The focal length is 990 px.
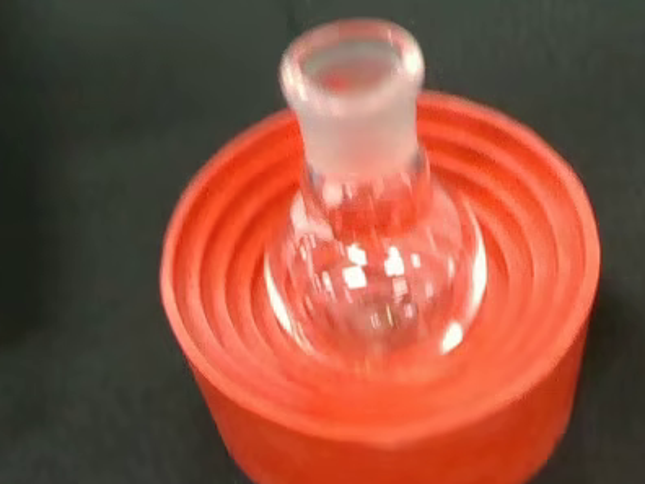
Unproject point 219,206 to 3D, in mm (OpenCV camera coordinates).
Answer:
(-24, -8, 233)

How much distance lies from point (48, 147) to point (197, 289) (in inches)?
4.74

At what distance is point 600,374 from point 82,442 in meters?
0.130

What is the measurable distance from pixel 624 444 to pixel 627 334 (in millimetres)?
30

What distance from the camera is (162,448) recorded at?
247mm

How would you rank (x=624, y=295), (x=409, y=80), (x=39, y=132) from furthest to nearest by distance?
1. (x=39, y=132)
2. (x=624, y=295)
3. (x=409, y=80)

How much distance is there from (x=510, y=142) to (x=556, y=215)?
2.2 centimetres

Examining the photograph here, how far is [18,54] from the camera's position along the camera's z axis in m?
0.346

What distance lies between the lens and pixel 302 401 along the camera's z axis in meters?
0.205

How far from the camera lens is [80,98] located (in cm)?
32.8

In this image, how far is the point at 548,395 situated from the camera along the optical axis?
0.673 ft

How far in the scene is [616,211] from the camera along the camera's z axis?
27.6cm

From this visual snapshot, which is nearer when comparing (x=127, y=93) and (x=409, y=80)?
(x=409, y=80)

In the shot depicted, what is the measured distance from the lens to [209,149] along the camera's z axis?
0.308m

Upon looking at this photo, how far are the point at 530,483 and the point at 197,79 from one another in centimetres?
17.1

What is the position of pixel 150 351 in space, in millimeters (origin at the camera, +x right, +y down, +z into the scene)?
(-46, 29, 265)

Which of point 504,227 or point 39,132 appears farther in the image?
point 39,132

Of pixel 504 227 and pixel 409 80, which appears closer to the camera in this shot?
pixel 409 80

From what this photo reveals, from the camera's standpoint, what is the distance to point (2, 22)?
0.357m

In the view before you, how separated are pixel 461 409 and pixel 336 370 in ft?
0.112

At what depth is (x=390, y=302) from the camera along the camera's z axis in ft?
0.695

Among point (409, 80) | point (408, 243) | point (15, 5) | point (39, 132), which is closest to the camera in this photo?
point (409, 80)

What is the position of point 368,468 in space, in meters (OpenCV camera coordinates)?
(0.009, 0.046, 0.200)
